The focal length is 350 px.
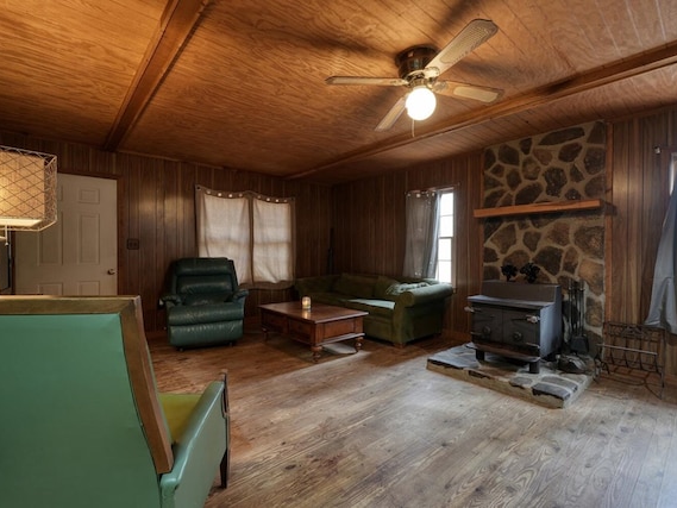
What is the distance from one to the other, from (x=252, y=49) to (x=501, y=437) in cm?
295

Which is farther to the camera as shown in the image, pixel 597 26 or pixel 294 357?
pixel 294 357

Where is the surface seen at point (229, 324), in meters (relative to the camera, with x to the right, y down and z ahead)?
(-1.29, 0.83, 4.10)

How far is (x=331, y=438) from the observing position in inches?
86.0

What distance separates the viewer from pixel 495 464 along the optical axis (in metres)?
1.93

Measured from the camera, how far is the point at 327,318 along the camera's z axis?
366 centimetres

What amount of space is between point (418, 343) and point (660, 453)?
2.46m

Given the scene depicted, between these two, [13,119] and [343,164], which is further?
[343,164]

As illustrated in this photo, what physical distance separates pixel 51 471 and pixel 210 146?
388 cm

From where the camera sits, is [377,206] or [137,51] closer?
[137,51]

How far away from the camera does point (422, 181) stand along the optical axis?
195 inches

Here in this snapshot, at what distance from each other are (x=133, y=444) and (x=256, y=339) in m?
3.68

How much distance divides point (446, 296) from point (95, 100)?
4.22 meters

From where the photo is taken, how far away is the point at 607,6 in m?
1.84

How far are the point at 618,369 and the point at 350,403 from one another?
101 inches

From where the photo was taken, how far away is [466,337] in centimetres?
440

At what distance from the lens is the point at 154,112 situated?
3.19m

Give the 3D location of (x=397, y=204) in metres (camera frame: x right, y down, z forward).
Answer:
(0.92, -0.77, 5.34)

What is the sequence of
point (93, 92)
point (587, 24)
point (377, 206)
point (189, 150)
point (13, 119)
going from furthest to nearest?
point (377, 206), point (189, 150), point (13, 119), point (93, 92), point (587, 24)

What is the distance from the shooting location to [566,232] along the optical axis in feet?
11.7

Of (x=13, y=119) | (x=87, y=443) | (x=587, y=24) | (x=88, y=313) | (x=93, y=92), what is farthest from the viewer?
(x=13, y=119)

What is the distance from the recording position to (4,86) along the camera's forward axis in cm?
270

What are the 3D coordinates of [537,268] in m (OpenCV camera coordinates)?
(2.03, 0.15, 3.55)
